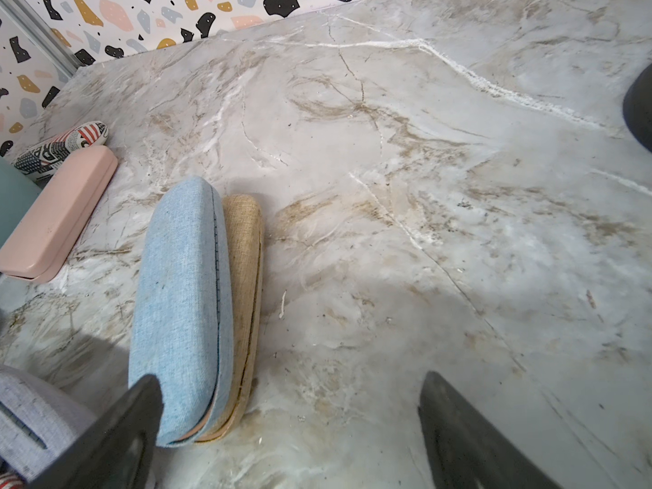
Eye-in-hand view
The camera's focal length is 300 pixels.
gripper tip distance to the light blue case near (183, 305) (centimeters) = 9
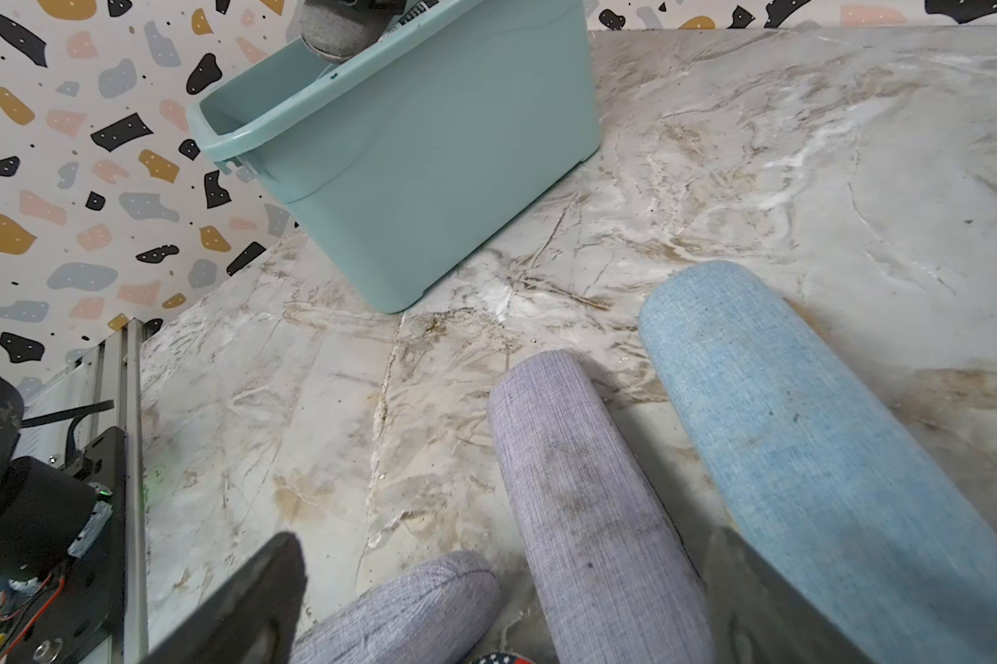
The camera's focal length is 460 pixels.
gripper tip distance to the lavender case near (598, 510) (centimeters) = 11
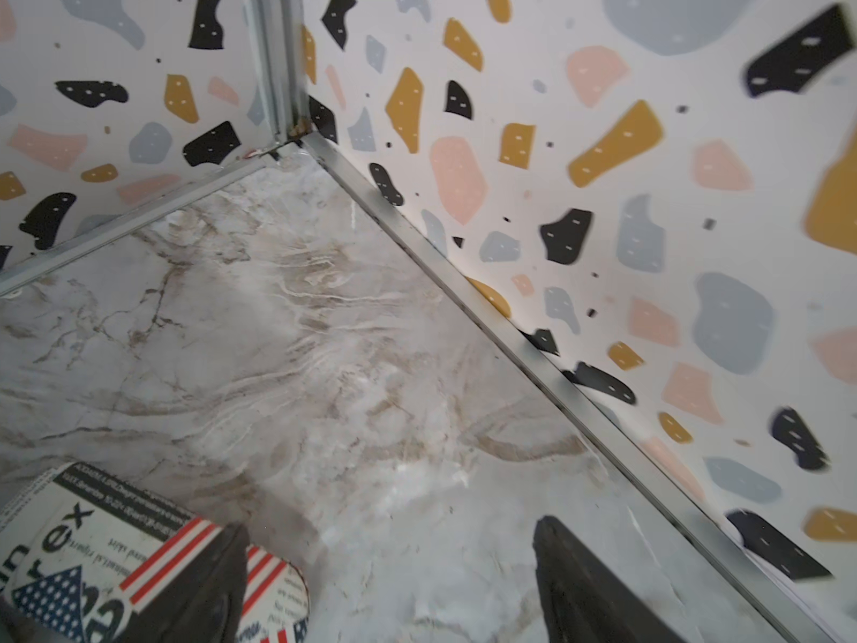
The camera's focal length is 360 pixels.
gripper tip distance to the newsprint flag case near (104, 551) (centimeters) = 16
